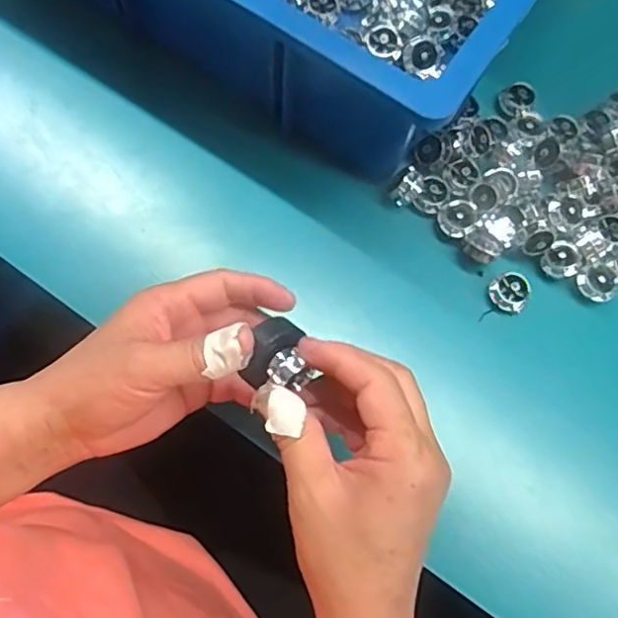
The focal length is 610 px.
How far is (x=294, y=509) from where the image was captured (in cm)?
27.5

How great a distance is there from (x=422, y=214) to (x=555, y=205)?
0.09 m

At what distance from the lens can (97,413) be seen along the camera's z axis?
0.29m

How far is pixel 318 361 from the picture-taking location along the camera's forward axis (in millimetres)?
294

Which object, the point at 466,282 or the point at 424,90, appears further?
the point at 466,282

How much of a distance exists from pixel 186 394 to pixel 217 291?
59 millimetres

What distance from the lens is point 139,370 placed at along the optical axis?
0.943 ft

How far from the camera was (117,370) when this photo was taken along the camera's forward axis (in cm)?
28.9

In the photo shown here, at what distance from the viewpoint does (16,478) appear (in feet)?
1.02

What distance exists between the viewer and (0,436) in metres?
0.29

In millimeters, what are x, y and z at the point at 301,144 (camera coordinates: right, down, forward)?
(-6, -111, 422)

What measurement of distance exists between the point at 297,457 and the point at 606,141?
322 mm

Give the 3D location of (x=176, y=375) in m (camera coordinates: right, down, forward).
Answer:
(-0.064, 0.032, 0.292)

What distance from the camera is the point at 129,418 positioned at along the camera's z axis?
30.1 cm

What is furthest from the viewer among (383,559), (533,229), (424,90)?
(533,229)

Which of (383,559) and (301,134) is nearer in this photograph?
(383,559)

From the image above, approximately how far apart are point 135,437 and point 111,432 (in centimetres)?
1.9

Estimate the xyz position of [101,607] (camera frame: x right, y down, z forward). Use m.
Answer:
(-0.102, 0.146, 0.290)

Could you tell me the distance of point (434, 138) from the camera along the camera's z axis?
423mm

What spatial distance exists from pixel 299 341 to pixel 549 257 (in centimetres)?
20.7

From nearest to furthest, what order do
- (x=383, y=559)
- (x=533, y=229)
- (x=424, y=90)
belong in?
(x=383, y=559) < (x=424, y=90) < (x=533, y=229)

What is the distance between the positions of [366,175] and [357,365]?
6.97 inches

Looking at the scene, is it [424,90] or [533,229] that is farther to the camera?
[533,229]
